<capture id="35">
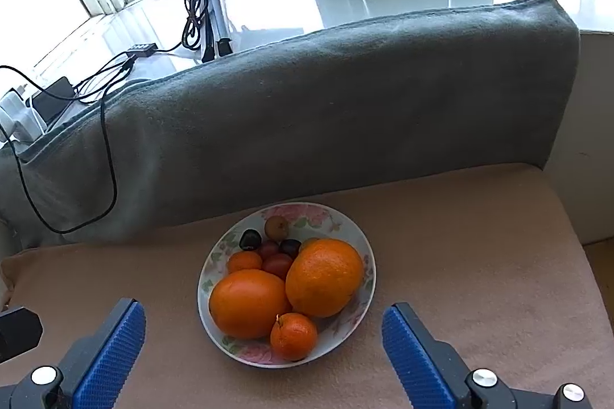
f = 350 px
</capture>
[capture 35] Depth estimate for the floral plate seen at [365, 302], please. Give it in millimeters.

281

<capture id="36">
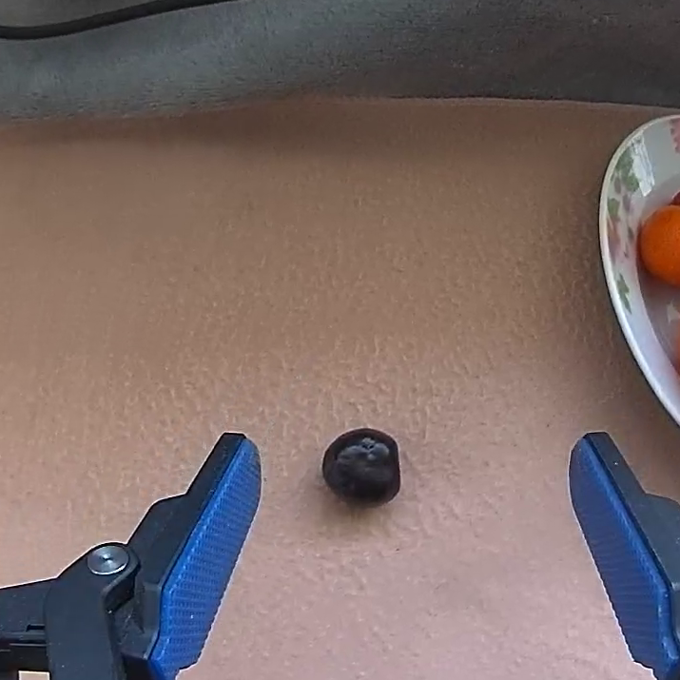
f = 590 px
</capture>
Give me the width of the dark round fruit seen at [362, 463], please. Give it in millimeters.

22

